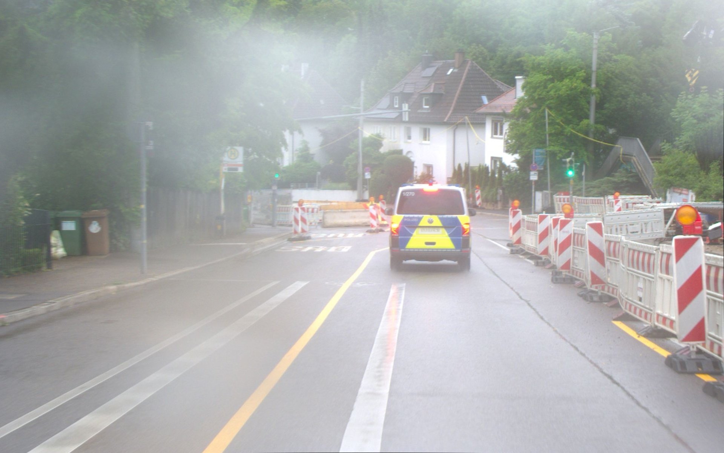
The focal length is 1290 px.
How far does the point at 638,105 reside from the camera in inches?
2796

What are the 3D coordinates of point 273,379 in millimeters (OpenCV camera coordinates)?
(-746, 1361, 11241)

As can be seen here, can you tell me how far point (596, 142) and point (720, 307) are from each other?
63.0m

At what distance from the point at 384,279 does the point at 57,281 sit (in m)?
6.92

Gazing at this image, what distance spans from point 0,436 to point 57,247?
18010 mm

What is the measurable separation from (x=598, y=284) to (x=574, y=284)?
127 inches

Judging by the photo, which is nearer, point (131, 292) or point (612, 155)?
point (131, 292)

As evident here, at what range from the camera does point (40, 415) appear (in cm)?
930

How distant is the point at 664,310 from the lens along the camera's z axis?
51.6 ft

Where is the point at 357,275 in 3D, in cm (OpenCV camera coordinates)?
(-4, 115, 2800)

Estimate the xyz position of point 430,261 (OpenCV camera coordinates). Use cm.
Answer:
(156, 87, 2834)

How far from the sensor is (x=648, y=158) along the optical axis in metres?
67.5

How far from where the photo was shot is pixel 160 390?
10770 mm

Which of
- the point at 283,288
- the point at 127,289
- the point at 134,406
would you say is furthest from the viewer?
the point at 283,288

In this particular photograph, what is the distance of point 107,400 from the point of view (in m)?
10.2

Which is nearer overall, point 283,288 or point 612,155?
point 283,288

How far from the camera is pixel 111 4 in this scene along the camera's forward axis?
28.2 m

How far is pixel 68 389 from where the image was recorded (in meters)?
10.7

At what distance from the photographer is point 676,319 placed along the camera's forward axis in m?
15.3

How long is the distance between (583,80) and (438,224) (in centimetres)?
4526

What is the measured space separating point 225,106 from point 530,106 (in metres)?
42.1

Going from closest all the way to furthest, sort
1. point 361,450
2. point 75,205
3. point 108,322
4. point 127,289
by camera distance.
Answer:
point 361,450
point 108,322
point 127,289
point 75,205

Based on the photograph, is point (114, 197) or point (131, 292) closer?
point (131, 292)
